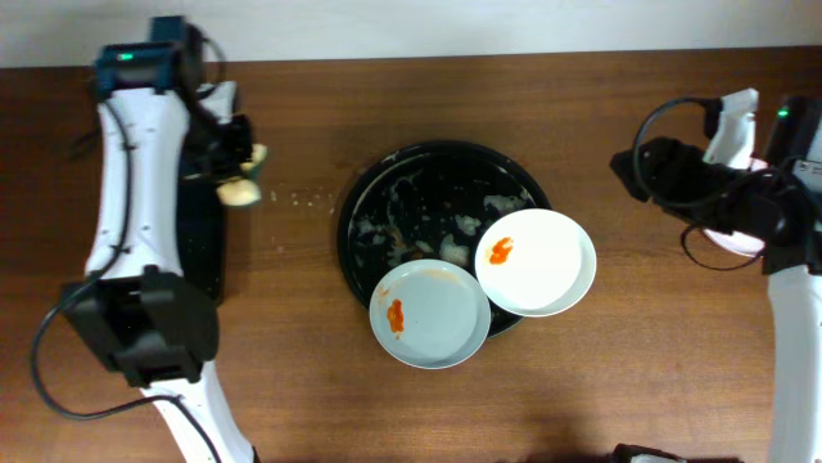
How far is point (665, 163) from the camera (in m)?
0.588
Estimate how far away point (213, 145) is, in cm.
68.1
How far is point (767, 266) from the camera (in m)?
0.468
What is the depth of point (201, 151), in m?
0.676
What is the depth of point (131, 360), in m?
0.526
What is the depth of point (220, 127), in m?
0.684
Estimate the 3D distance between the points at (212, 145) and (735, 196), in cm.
55.0
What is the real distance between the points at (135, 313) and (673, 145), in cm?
53.9
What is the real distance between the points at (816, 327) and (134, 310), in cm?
55.2
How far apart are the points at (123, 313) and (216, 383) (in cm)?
13.1
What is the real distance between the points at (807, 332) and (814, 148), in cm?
15.4
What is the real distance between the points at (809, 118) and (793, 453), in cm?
26.2
